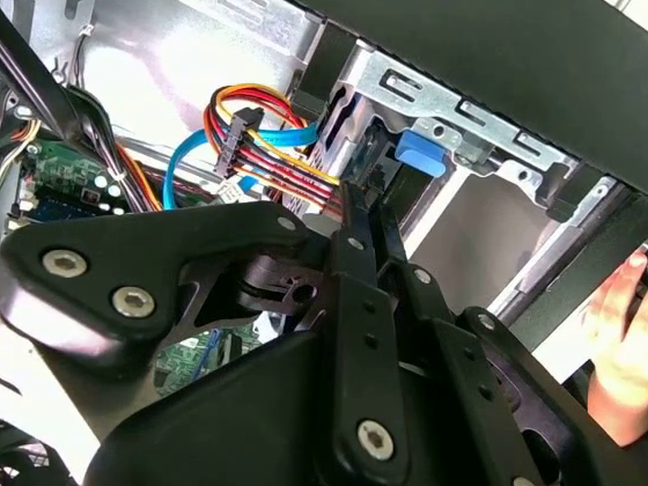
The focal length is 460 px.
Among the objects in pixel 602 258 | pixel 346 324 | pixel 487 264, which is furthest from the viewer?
pixel 487 264

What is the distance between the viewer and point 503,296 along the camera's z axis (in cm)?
17.6

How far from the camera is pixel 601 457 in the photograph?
0.09 meters

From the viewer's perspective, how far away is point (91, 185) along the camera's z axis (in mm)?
301

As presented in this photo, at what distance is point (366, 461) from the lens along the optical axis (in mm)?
60

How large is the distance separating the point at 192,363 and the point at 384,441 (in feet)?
1.20

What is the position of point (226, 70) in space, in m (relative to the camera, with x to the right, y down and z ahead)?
(-0.061, -0.107, 0.284)

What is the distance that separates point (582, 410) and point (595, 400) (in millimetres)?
453

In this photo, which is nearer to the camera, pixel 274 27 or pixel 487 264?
pixel 274 27

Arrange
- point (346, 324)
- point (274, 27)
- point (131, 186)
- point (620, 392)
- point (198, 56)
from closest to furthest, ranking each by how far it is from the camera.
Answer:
1. point (346, 324)
2. point (274, 27)
3. point (131, 186)
4. point (198, 56)
5. point (620, 392)

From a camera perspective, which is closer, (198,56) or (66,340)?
(66,340)

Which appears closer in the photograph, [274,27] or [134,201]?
[274,27]

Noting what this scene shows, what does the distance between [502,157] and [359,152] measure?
1.92 inches

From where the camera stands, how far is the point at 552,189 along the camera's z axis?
6.03 inches

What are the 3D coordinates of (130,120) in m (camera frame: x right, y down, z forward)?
(-0.126, -0.079, 0.297)

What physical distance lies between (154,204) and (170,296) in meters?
0.19

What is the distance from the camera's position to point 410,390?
87 mm

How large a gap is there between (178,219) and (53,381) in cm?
3.8

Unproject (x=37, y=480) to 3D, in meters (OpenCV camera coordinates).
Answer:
(-0.209, 0.174, 0.330)

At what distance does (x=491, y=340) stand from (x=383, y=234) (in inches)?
1.85

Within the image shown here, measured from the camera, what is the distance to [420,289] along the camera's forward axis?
0.393 ft

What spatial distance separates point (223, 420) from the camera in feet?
0.21

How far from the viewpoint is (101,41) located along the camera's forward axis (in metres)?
0.27
